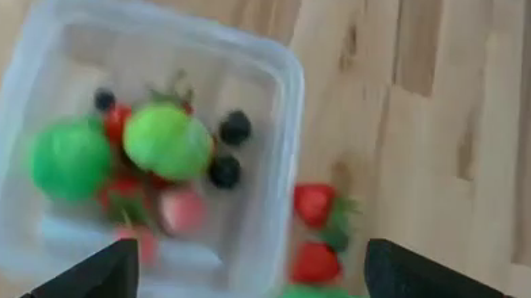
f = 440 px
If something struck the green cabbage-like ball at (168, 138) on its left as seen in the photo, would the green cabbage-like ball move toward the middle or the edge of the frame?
the middle
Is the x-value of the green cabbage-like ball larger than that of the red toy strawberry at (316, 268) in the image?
no
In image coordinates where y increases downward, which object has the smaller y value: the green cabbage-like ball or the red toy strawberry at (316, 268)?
the green cabbage-like ball
